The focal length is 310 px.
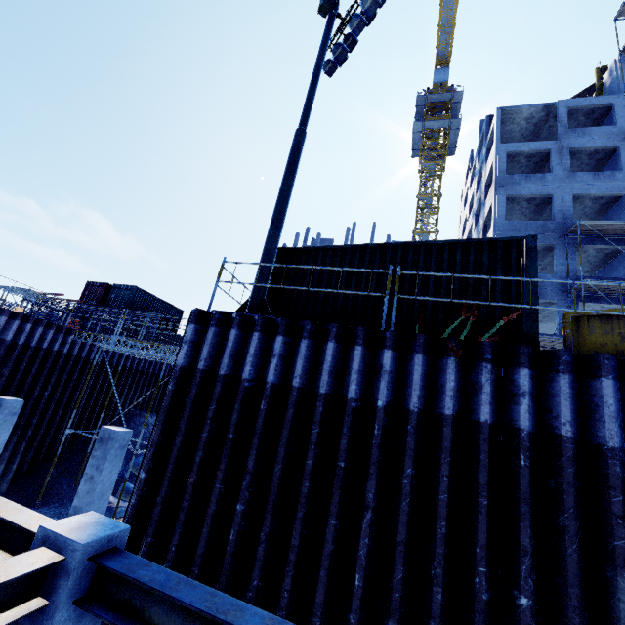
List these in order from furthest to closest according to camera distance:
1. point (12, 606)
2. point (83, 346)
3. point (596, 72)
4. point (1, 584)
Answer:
point (596, 72), point (83, 346), point (12, 606), point (1, 584)

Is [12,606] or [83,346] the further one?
[83,346]

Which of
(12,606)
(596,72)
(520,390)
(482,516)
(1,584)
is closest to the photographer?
(1,584)

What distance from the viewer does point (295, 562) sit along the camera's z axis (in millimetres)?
4613

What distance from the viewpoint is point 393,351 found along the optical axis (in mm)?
5301

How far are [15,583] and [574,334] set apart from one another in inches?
380

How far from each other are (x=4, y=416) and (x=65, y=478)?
22.5 feet

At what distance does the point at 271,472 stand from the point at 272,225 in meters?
5.48

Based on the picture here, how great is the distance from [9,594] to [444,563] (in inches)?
186

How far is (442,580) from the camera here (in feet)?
13.5

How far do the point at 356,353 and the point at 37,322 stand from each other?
1641 centimetres

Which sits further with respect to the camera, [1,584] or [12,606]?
[12,606]

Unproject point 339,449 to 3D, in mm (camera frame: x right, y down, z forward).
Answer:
(427, 2182, 4969)

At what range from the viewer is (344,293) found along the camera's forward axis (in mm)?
7590

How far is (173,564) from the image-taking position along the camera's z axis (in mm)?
5051

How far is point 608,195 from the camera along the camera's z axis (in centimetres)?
2094

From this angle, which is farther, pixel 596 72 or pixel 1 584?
pixel 596 72

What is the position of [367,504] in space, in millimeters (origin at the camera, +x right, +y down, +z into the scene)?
(815, 2833, 4613)

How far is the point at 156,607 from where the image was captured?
2.90 meters

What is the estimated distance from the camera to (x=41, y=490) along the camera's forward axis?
43.9ft

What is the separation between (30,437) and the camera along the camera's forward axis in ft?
48.7

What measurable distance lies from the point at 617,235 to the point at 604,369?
71.9 ft

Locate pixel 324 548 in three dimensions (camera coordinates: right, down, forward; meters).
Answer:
(0.18, 3.45, 4.57)
